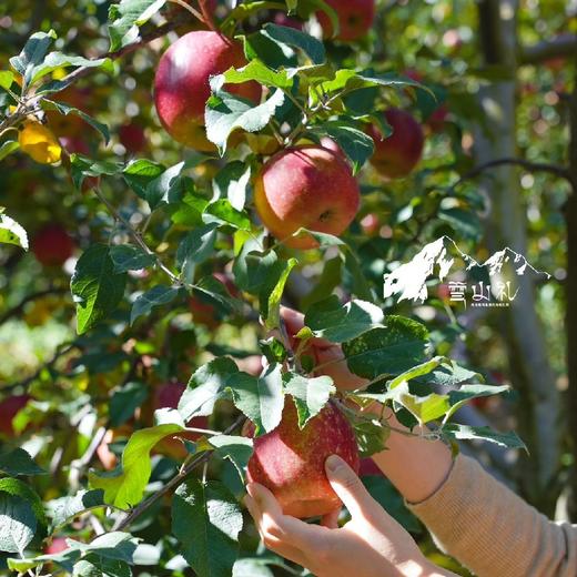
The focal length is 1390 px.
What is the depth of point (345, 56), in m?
1.508
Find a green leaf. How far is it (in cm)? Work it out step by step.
Position in the image: (132, 467)
Endpoints: (107, 502), (169, 424)
Size in the image = sqrt((169 - 107)**2 + (502 - 424)**2) = 100 px
True size ~ 7.4 cm
Depth = focal length * true size / size in the image = 1390 * 7.4 / 100 = 102.9 cm
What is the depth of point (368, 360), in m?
1.033
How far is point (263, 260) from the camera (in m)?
1.085
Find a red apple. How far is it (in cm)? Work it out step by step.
Position in the image: (302, 459)
Endpoints: (279, 502), (333, 405)
Size in the image = sqrt((333 - 279)**2 + (502 - 405)**2) = 111 px
True size ~ 8.1 cm
Depth = focal length * true size / size in the image = 1390 * 8.1 / 111 = 101.4 cm
